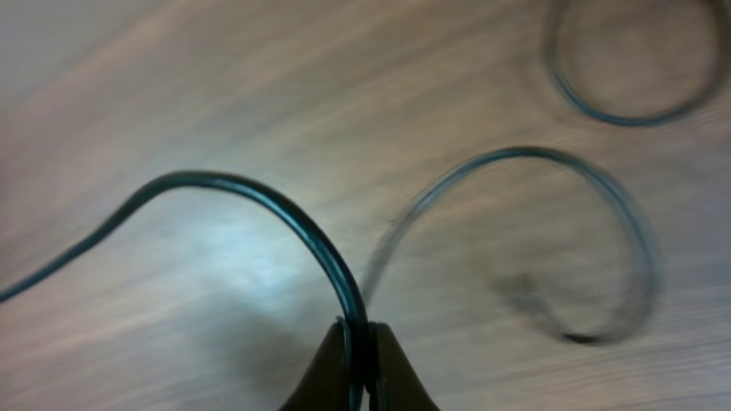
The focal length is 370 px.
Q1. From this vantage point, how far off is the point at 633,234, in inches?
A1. Roughly 10.3 inches from the viewpoint.

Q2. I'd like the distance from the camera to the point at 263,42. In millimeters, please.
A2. It's 408 millimeters away.

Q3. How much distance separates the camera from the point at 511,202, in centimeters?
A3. I'd estimate 29.5 centimeters.

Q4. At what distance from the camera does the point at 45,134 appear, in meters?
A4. About 0.529 meters from the camera.

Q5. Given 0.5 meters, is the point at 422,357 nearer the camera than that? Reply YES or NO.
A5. YES

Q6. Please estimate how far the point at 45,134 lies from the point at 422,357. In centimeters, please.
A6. Straight line: 59.9 centimeters.

